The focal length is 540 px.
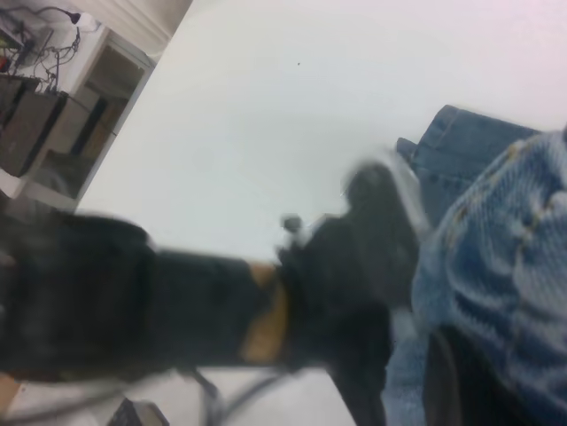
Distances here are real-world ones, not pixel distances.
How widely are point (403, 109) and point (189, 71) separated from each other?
422 mm

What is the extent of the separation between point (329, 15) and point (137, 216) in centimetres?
36.1

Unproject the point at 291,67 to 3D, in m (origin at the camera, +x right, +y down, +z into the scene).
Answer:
(0.014, -0.171, 0.619)

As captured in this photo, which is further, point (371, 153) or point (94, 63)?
point (94, 63)

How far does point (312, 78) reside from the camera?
0.582m

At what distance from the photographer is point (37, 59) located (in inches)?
74.48

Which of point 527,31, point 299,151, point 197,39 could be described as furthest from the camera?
point 197,39

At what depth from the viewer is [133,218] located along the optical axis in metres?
0.747

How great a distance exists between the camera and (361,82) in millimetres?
526

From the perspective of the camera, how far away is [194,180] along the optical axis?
0.673 metres

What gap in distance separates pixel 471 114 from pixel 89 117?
56.10 inches

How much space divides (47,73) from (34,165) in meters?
0.403

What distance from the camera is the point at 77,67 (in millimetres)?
1595

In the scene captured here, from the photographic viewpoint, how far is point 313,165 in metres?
0.528

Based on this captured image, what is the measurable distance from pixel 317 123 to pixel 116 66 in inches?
50.94

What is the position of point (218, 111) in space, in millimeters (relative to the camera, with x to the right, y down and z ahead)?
(-77, -137, 695)

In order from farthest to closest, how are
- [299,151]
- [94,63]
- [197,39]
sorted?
[94,63], [197,39], [299,151]

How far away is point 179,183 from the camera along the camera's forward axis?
696 millimetres

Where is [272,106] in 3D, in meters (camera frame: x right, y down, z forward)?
(-0.007, -0.127, 0.615)

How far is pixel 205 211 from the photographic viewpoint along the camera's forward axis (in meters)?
0.630

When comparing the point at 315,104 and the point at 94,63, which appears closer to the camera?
the point at 315,104

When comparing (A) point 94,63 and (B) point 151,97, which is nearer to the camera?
(B) point 151,97

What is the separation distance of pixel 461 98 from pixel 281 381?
0.274 metres
